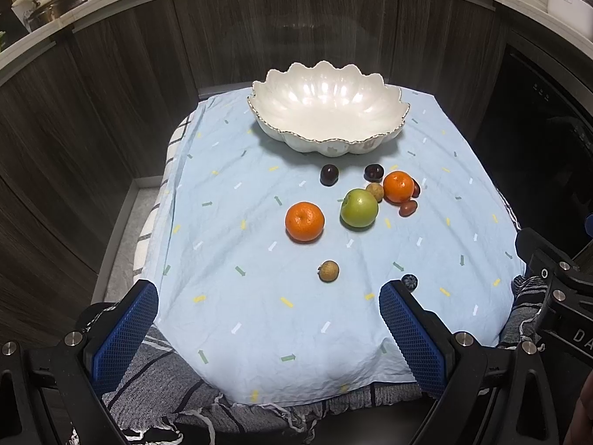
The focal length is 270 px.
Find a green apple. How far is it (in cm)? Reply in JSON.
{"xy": [358, 208], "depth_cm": 31.2}
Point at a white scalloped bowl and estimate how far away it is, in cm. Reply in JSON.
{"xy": [329, 112], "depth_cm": 50.4}
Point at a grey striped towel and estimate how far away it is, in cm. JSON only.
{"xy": [184, 399], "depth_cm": 18.6}
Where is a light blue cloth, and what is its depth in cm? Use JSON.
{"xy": [272, 302], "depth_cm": 28.5}
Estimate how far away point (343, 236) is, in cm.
33.0
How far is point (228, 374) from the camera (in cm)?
23.7
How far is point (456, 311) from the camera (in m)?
0.243
